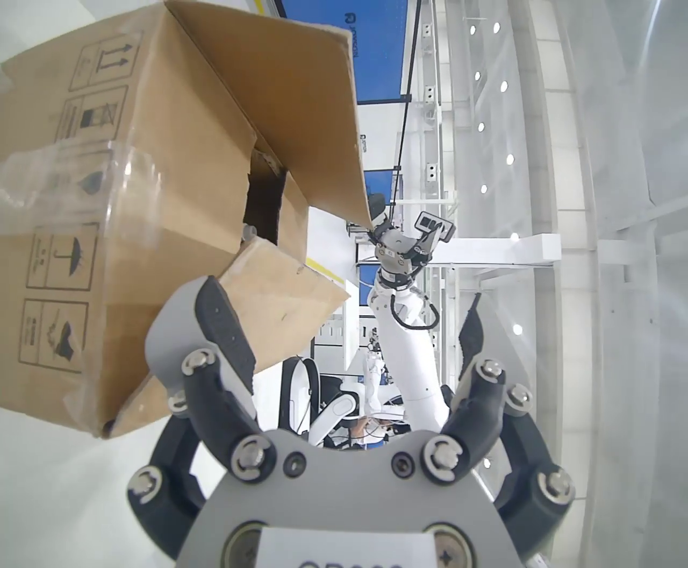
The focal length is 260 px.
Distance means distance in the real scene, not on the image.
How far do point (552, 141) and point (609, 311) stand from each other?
3.872 metres

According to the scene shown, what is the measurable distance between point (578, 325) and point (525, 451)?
7443 millimetres

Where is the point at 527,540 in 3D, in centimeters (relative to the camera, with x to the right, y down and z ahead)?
(4.1, 6.0, 5.4)

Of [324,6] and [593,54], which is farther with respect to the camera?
[593,54]

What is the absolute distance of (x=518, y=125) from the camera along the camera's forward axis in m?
5.823

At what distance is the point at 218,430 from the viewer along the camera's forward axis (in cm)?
6.5

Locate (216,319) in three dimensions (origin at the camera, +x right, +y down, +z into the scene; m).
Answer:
(-0.048, 0.013, 0.092)

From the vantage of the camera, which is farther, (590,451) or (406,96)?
(590,451)

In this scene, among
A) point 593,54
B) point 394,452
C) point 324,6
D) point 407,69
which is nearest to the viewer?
point 394,452

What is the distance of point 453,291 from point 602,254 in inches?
136.49

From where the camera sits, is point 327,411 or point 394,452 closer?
point 394,452

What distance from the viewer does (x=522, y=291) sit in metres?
6.653

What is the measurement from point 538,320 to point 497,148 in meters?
4.448

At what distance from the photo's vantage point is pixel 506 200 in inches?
243.22

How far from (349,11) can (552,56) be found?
6.299 m

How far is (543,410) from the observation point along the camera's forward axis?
5.873 m

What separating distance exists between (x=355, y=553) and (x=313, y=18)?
9.138ft

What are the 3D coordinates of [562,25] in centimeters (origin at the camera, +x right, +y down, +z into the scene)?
(464.3, -568.3, 482.2)

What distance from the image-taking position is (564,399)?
16.937 feet

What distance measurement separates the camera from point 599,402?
483.2 cm

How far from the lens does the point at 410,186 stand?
247.16 inches

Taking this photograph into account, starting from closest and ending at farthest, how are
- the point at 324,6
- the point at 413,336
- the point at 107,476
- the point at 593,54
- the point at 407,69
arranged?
1. the point at 107,476
2. the point at 413,336
3. the point at 324,6
4. the point at 407,69
5. the point at 593,54

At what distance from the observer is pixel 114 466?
0.261 metres
